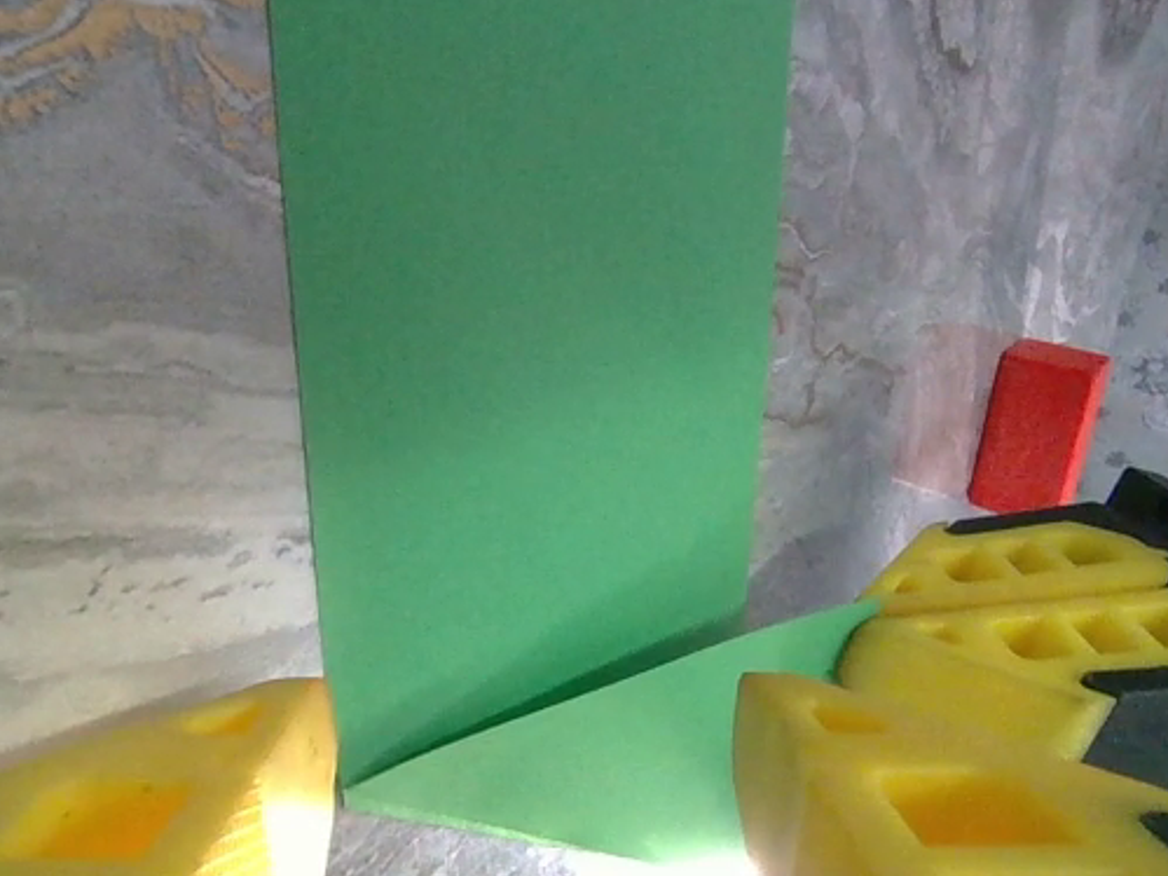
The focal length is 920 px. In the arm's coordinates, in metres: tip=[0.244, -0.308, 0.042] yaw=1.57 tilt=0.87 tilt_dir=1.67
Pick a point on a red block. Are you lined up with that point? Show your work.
Red block: at (1040, 422)
Where the gripper would land, going straight down: (356, 621)
Error right in the picture ≈ 0.284 m
Error up in the picture ≈ -0.065 m (as if seen from straight overhead; perspective puts the point's pixel above the landing spot)
Picture right, in the arm's axes = (cos(yaw), sin(yaw)) = (cos(1.57), sin(1.57)) = (0.001, 1.000)
Picture up, in the arm's axes = (-sin(yaw), cos(yaw)) = (-1.000, 0.001)
Move = error right × picture right + error up × picture up = 0.284 × (0.001, 1.000) + (-0.065) × (-1.000, 0.001) = (0.065, 0.284) m
New position = tip + move = (0.244, -0.308) + (0.065, 0.284) = (0.309, -0.024) m
Length of the move = √(0.065² + 0.284²) = 0.291 m
Lined up (within 0.02 m)? 0.291 ≥ 0.02, so no
